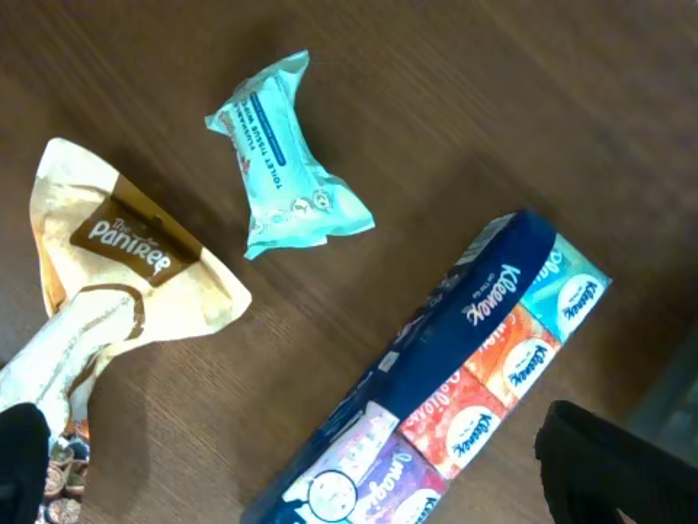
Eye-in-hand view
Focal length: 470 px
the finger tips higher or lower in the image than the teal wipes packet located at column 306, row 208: lower
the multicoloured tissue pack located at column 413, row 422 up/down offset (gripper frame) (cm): 12.7 down
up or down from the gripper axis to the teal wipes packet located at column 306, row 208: down
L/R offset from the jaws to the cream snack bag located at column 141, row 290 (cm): 9.7 left
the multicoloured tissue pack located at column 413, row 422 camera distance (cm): 26.7
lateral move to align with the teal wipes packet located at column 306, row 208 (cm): 0.3 left
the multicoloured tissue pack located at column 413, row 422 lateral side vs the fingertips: right
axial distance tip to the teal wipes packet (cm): 19.9
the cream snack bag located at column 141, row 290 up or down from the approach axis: down
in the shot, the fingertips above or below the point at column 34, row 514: above
